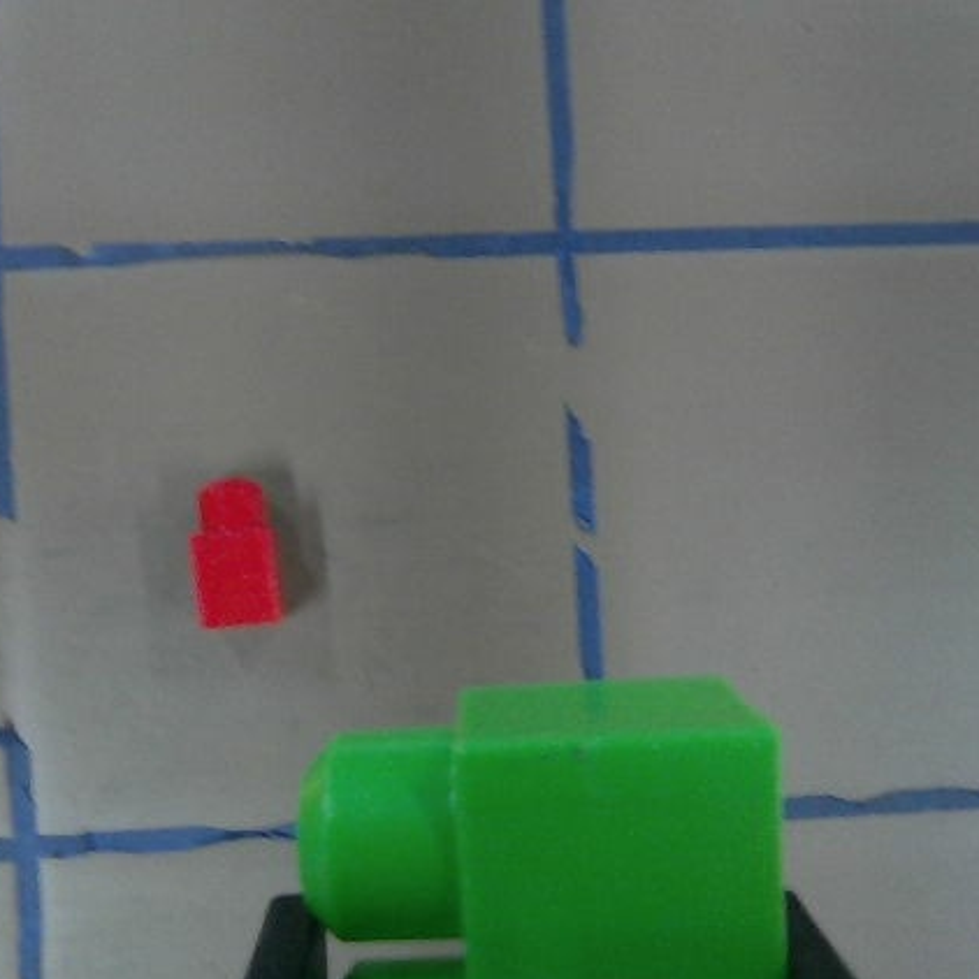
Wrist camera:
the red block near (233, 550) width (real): 32 mm
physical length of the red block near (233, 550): 57 mm
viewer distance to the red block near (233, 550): 413 mm
